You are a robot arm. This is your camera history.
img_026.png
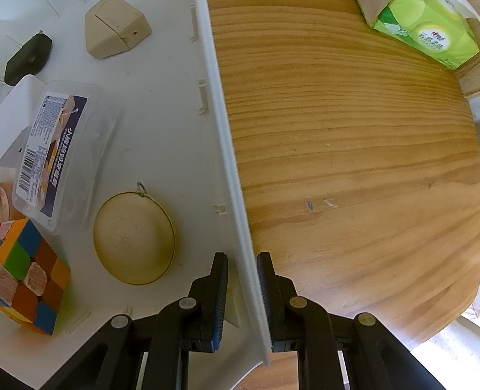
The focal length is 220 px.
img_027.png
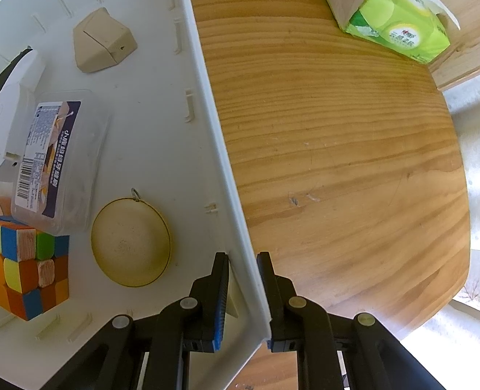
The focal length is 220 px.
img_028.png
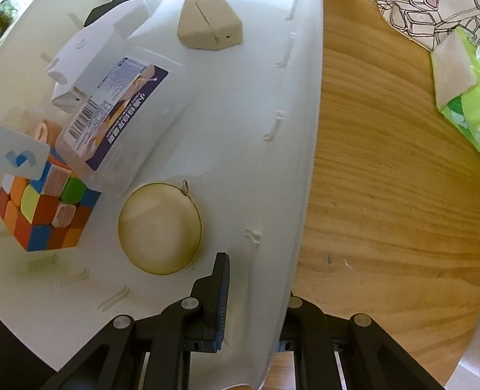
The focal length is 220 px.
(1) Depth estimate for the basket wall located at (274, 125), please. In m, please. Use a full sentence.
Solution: Measured from the camera, the basket wall located at (274, 125) is 0.135 metres away.
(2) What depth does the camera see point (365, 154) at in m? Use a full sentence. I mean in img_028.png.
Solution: The distance between the lens and point (365, 154) is 0.150 metres.
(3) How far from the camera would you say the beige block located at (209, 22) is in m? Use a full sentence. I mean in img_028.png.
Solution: The distance from the camera to the beige block located at (209, 22) is 0.133 metres.
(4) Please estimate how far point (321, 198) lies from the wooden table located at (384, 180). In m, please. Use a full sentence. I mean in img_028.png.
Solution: The real-world distance between point (321, 198) and the wooden table located at (384, 180) is approximately 0.057 metres.
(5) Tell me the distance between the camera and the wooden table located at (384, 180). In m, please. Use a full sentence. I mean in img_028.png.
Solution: The wooden table located at (384, 180) lies at roughly 0.148 metres from the camera.
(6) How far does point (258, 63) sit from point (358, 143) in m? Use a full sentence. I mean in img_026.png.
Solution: The direct distance between point (358, 143) and point (258, 63) works out to 0.096 metres.
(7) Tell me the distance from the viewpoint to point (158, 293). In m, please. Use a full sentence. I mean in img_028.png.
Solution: Point (158, 293) lies at roughly 0.130 metres from the camera.
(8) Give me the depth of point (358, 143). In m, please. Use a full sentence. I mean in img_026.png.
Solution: The camera sees point (358, 143) at a depth of 0.150 metres.
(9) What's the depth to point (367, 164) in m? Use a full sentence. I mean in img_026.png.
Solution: From where the picture was taken, point (367, 164) is about 0.150 metres away.
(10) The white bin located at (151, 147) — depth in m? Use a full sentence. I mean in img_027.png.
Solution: The estimated depth of the white bin located at (151, 147) from the camera is 0.161 metres.
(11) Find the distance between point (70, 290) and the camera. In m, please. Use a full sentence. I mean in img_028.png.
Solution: Seen from the camera, point (70, 290) lies at a depth of 0.131 metres.
